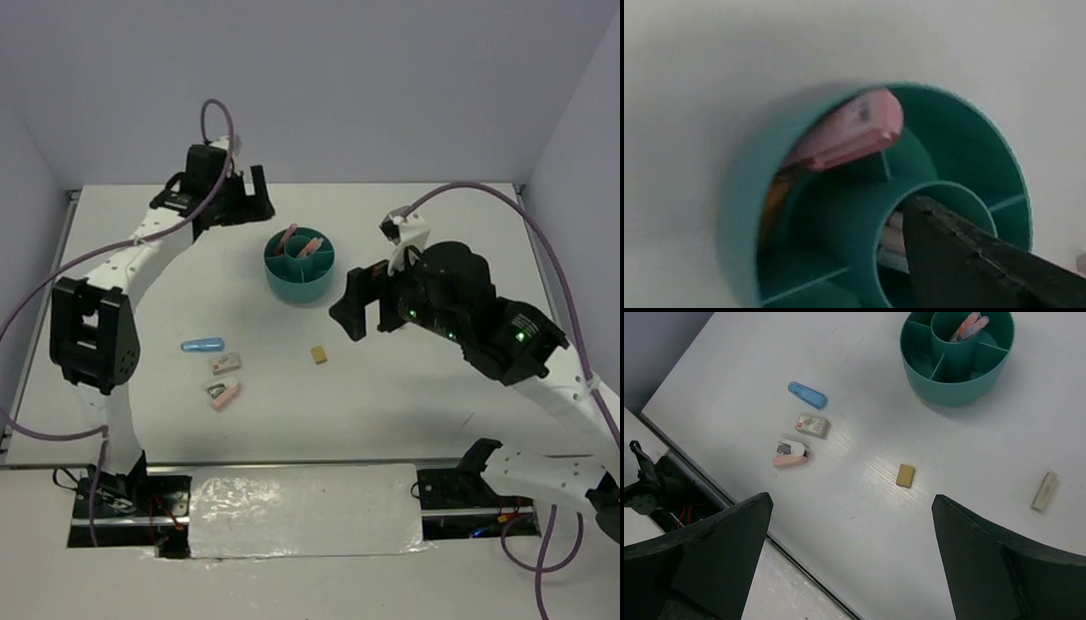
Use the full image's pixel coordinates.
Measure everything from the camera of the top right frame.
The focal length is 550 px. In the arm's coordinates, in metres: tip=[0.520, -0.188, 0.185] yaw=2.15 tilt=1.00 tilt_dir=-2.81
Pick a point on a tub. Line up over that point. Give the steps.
Tub: at (746, 251)
Where the gripper would land: (659, 191)
Error right in the image: about 0.022 m
Error up in the image: about -0.023 m
Image right, in the arm's axes = (cos(yaw), sin(yaw)) = (cos(2.15), sin(2.15)) = (-0.547, 0.837)
Image up, in the arm's axes = (-sin(yaw), cos(yaw)) = (-0.837, -0.547)
Move = error right * image right + error up * image up = 0.022 * (-0.547, 0.837) + (-0.023) * (-0.837, -0.547) = (0.007, 0.031) m
Goal = tip + move = (0.520, -0.188) + (0.007, 0.031) = (0.527, -0.157) m
Distance to move = sqrt(0.007^2 + 0.031^2) = 0.032 m
Lined up to begin with (within 0.02 m)? 0.032 >= 0.02, so no
